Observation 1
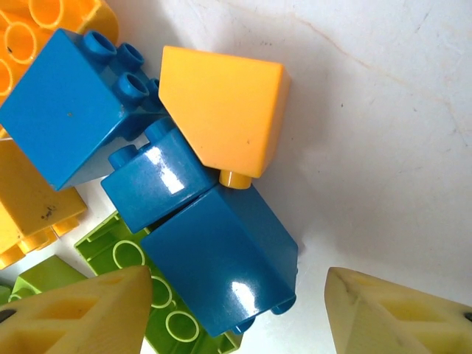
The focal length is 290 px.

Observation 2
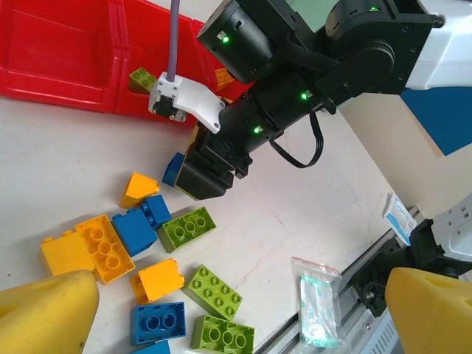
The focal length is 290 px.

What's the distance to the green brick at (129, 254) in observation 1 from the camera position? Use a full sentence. From where the picture was taken, the green brick at (129, 254) in observation 1 is about 11 centimetres away.
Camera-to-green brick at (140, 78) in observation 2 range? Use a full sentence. From the lens, the green brick at (140, 78) in observation 2 is about 41 centimetres away.
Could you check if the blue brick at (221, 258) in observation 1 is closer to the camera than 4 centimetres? no
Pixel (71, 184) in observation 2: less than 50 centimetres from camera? yes
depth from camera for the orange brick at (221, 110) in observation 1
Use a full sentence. The orange brick at (221, 110) in observation 1 lies at roughly 7 centimetres from the camera.
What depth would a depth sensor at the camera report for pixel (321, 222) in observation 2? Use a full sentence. Pixel (321, 222) in observation 2 appears at a camera distance of 51 centimetres.
